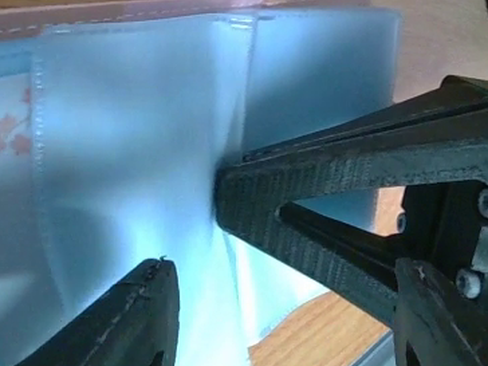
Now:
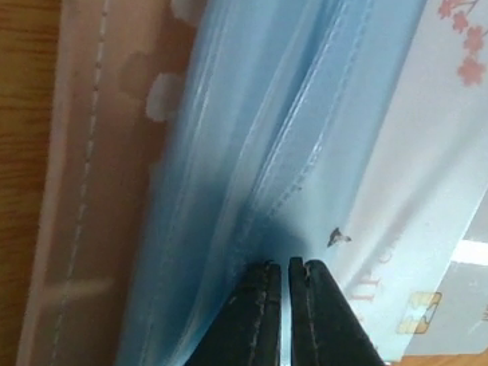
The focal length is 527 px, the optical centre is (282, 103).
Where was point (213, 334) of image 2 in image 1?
on the gripper
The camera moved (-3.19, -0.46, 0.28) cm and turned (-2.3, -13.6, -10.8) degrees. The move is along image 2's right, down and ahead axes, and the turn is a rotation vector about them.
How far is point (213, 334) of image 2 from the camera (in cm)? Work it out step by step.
Same point in image 1: it moves with the camera, so can't triangulate
Estimated depth ≈ 6.7 cm
